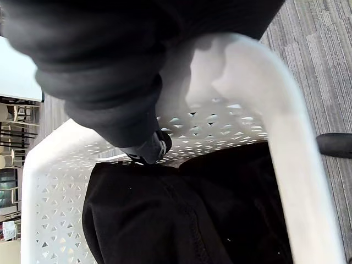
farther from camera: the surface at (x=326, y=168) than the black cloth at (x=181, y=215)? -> Yep.
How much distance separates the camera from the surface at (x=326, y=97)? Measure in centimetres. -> Around 52 centimetres.
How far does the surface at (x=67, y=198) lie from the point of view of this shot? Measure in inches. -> Around 7 inches.
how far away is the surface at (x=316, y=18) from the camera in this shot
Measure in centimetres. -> Around 53 centimetres.
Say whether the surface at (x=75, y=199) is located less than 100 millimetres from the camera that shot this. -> Nope.
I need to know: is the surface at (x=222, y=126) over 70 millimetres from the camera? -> Yep.
